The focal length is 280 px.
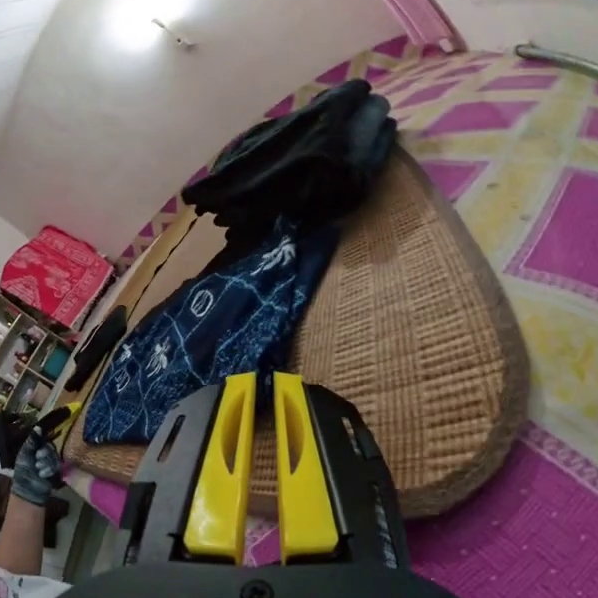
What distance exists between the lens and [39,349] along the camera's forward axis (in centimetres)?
200.3

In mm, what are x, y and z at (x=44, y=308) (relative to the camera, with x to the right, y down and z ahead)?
(-2338, -72, 1994)

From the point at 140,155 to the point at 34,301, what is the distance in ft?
5.385

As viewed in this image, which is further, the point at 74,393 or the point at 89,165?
the point at 89,165

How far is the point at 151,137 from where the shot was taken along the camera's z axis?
180.2 centimetres

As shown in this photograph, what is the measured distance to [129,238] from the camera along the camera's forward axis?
95.67 inches

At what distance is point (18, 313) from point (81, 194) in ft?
4.299

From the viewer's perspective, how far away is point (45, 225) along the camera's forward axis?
7.621ft

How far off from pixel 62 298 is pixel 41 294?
0.222 meters

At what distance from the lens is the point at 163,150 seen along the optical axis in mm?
1874

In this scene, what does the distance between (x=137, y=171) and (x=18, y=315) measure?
180.0 cm

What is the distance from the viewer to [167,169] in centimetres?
197.8

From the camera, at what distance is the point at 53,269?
2171 mm

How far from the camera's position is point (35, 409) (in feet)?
5.681

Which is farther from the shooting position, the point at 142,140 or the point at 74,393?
the point at 142,140

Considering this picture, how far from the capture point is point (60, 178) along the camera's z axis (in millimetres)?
1980

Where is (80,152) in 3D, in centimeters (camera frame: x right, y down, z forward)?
(-172.9, -137.2, 183.4)

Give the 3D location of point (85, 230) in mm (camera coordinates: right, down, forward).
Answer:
(-2098, -829, 2384)

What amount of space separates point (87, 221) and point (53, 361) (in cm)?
142.5

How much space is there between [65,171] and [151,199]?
939 mm
